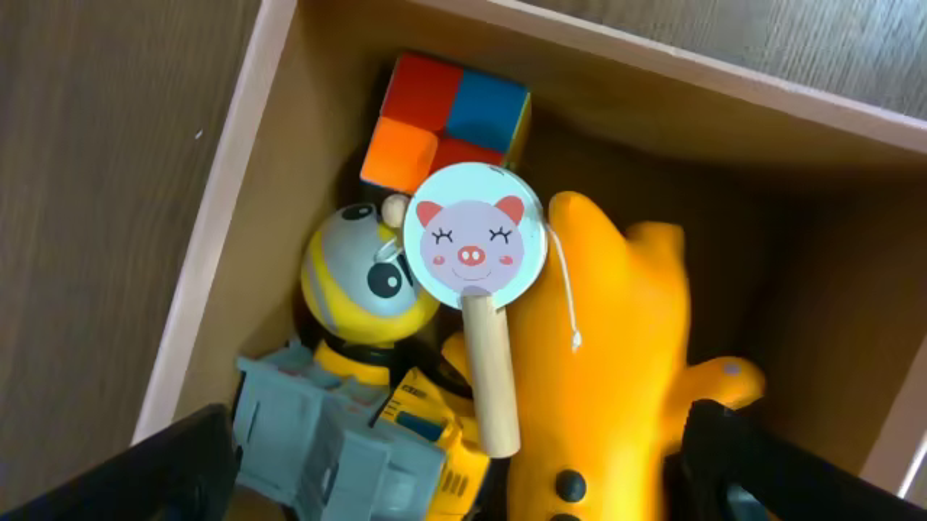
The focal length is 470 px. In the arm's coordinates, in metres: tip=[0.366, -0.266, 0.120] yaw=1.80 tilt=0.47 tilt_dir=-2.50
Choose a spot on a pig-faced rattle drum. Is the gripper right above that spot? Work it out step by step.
Pig-faced rattle drum: pixel (474, 238)
Where the gripper would land: (501, 355)
Gap right in the image: about -0.009 m
Gap up in the image: about 0.039 m
Image right, in the arm's axes = (cos(yaw), sin(yaw)) = (cos(1.80), sin(1.80)) = (-0.227, 0.974)
Image up, in the arm's axes = (-sin(yaw), cos(yaw)) = (-0.974, -0.227)
Move = gap right * image right + gap up * image up = -0.009 * (-0.227, 0.974) + 0.039 * (-0.974, -0.227) = (-0.036, -0.018) m
Target = tip + move = (0.366, -0.266) + (-0.036, -0.018) = (0.330, -0.284) m
Distance to move = sqrt((-0.036)^2 + (-0.018)^2) = 0.040 m
Lined up (within 0.02 m)? 0.040 >= 0.02, so no
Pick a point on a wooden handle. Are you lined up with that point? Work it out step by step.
Wooden handle: pixel (484, 320)
Where the gripper would land: (501, 355)
Gap right in the image: about -0.006 m
Gap up in the image: about 0.012 m
Image right, in the arm's axes = (cos(yaw), sin(yaw)) = (cos(1.80), sin(1.80)) = (-0.227, 0.974)
Image up, in the arm's axes = (-sin(yaw), cos(yaw)) = (-0.974, -0.227)
Move = gap right * image right + gap up * image up = -0.006 * (-0.227, 0.974) + 0.012 * (-0.974, -0.227) = (-0.010, -0.009) m
Target = tip + move = (0.366, -0.266) + (-0.010, -0.009) = (0.356, -0.275) m
Distance to move = sqrt((-0.010)^2 + (-0.009)^2) = 0.013 m
Lined up (within 0.02 m)? 0.013 < 0.02, so yes
